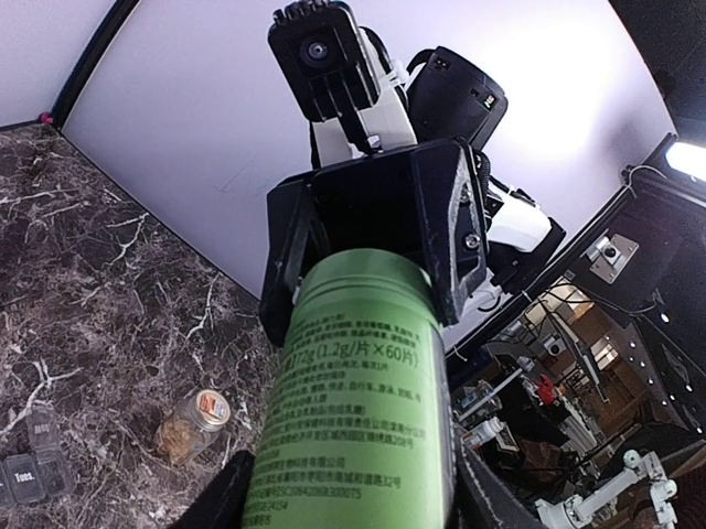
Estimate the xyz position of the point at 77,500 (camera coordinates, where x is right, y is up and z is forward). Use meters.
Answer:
(-0.232, -0.204, 0.228)

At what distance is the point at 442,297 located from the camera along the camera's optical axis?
11.2 centimetres

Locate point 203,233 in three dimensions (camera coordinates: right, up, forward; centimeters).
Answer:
(-27.9, 6.6, 71.7)

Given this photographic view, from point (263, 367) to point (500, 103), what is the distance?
1.625 feet

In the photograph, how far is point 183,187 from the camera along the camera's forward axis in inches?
26.68

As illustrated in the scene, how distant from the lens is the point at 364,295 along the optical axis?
102mm

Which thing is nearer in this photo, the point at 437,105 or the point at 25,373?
the point at 437,105

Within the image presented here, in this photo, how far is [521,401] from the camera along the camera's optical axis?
3146 mm

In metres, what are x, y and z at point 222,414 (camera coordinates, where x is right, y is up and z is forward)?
(-0.114, -0.139, 0.325)

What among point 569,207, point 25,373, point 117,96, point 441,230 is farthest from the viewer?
point 569,207

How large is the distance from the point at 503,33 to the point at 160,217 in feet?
2.462

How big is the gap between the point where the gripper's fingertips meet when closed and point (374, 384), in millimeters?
32

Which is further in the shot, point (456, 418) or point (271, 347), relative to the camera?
point (456, 418)

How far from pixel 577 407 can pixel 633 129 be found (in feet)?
13.295

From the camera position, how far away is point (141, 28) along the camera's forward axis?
1.803 ft

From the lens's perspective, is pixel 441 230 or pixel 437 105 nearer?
pixel 441 230

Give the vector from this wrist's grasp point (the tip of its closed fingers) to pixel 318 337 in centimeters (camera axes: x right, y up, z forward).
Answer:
(-0.9, 3.6, 0.1)

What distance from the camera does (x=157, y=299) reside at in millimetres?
497

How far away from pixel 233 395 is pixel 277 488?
1.498 ft

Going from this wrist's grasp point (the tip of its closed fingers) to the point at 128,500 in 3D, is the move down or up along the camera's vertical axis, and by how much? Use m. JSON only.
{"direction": "down", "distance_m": 0.165}

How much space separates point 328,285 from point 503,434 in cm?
345.1

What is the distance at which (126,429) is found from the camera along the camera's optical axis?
12.73 inches

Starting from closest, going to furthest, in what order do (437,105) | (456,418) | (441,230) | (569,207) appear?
(441,230)
(437,105)
(569,207)
(456,418)

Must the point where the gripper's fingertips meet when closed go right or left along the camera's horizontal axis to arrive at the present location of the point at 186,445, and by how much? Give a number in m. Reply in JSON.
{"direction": "left", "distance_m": 0.157}

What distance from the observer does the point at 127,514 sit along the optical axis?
25.5cm

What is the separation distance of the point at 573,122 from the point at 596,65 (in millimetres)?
139

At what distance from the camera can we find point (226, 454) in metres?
0.395
